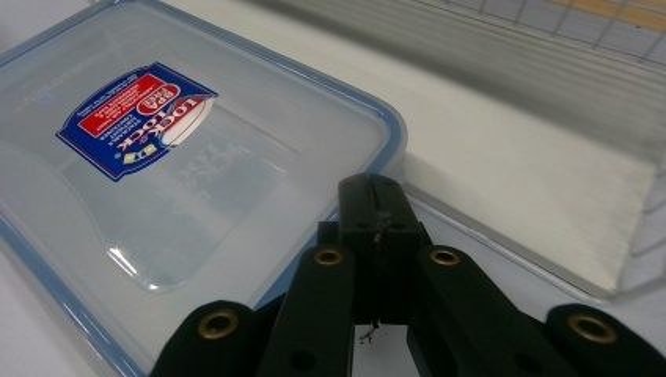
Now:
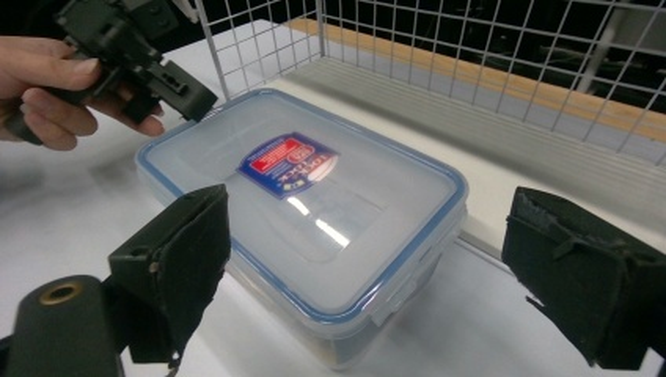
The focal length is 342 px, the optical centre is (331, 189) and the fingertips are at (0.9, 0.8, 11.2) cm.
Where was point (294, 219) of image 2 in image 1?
[133, 212]
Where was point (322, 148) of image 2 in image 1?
[192, 87]
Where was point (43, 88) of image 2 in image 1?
out of view
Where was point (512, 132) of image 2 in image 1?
[465, 29]
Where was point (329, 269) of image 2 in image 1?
[182, 297]
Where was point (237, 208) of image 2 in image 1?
[51, 198]
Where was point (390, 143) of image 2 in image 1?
[297, 70]
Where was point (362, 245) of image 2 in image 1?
[236, 253]
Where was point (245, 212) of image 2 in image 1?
[62, 205]
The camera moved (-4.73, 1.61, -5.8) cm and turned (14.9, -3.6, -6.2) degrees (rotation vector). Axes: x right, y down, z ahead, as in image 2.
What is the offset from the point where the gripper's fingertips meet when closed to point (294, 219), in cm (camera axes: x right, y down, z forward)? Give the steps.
Same point in image 1: (133, 212)
Lens distortion: small
With the camera's turn undone = (133, 212) rotated by (-14.9, 3.6, 6.2) degrees = (147, 281)
Disparity in x = 147 - 294 = -147 px
Pixels from centre = 147 - 331 = -184 px
Depth = (focal length * move right - pixels from centre * move ahead) / disparity = (342 * (-4.73) - (-184) * (-5.8)) / (-147) = (-1617.66 - 1067.2) / (-147) = -2684.86 / (-147) = 18.3 cm
Right of the camera = (x - centre x) * depth / focal length = (294 - 331) * 18.3 / 342 = -2.0 cm
Down from the camera = (y - centre y) * depth / focal length = (219 - 189) * 18.3 / 342 = 1.6 cm
From the fingertips = (right, down, depth) - fingertips = (-2.0, 1.6, 18.3) - (0.9, 0.8, 11.2) = (-2.9, 0.8, 7.1) cm
Is that point where the fingertips would close? no
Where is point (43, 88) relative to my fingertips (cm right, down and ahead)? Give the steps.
Same point in image 1: out of view, so can't triangulate
Depth by eye ~ 23.7 cm
Right of the camera ~ -20.2 cm
Down from the camera ~ -7.1 cm
From the fingertips = (right, down, depth) - fingertips = (-20.2, -7.1, 23.7) - (0.9, 0.8, 11.2) = (-21.1, -7.9, 12.5) cm
Is that point where the fingertips would close? no
